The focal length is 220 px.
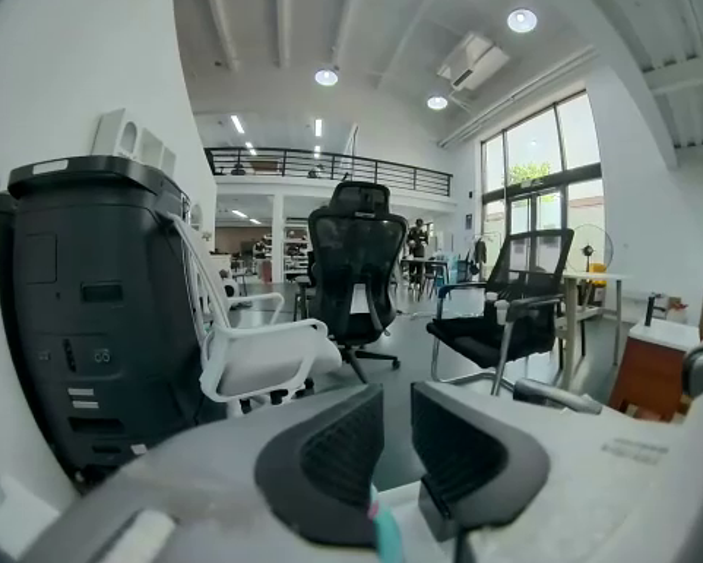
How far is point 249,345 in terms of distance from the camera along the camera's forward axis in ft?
2.108

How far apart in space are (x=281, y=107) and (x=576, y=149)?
6.683m

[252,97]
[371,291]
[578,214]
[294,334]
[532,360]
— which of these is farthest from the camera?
[252,97]

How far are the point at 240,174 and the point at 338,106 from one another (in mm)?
3075

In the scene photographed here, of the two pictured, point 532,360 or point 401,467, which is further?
point 532,360

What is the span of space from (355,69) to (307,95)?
139.5 centimetres

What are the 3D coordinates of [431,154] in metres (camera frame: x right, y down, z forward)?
(2.244, -3.728, 5.533)

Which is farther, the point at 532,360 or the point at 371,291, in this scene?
the point at 532,360

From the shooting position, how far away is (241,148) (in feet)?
16.160

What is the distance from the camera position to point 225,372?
602mm

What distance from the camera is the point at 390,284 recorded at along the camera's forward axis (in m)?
1.234

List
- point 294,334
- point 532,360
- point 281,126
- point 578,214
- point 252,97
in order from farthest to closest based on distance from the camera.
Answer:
1. point 281,126
2. point 252,97
3. point 578,214
4. point 532,360
5. point 294,334

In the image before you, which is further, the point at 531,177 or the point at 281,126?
the point at 281,126

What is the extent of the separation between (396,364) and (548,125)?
17.124 ft

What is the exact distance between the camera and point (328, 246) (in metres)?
1.062

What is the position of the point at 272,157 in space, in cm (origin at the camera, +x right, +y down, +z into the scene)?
(-210.0, -312.4, 513.3)

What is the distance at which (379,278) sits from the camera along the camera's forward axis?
1.177 m

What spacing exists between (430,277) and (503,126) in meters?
4.023

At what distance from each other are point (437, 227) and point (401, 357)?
5514 millimetres

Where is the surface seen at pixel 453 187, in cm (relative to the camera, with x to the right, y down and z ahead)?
(296.8, -279.3, 572.0)

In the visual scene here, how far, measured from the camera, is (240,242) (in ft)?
19.274

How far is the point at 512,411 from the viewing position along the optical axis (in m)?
0.056

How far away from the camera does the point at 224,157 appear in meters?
4.886
